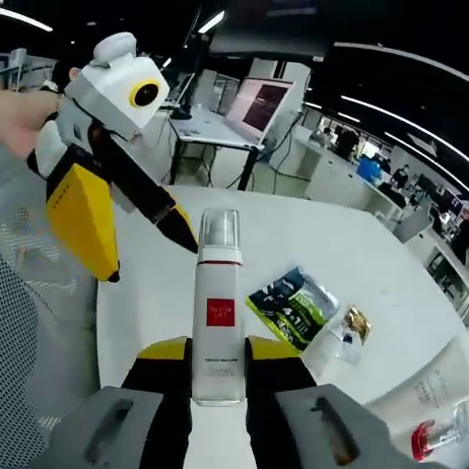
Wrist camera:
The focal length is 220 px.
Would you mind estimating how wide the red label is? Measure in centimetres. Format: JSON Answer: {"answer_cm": 1.4}
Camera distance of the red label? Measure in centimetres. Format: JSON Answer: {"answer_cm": 11.1}
